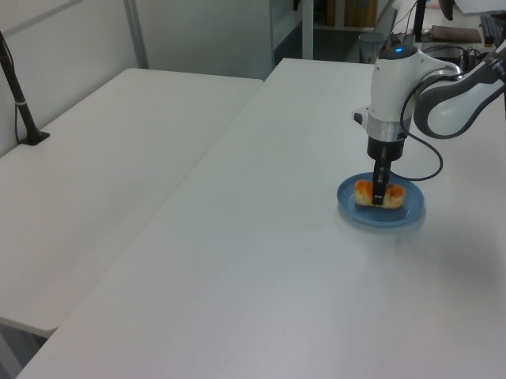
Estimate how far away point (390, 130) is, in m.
0.96
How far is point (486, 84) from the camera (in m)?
0.80
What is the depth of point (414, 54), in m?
0.89
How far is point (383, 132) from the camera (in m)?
0.97
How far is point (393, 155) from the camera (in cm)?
100.6
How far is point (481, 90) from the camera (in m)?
0.81
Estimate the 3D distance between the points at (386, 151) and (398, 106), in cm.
10.4
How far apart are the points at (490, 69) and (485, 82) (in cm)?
2.2
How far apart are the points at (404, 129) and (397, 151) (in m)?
0.06
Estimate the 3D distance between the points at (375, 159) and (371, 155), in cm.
1.4
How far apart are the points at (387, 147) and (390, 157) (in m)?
0.03
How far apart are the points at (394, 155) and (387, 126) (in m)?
0.08
